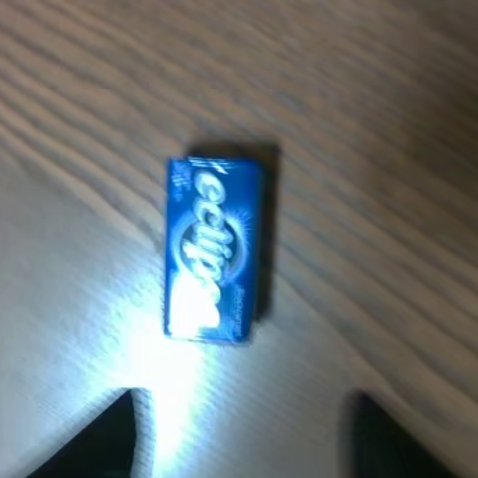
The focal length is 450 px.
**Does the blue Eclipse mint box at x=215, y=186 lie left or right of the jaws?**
Relative to my fingers, the blue Eclipse mint box at x=215, y=186 is on my left.

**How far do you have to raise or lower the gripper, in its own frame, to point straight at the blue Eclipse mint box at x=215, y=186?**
In the wrist camera image, the vertical offset of the blue Eclipse mint box at x=215, y=186 from the gripper's pointing line is 1.5 cm up.

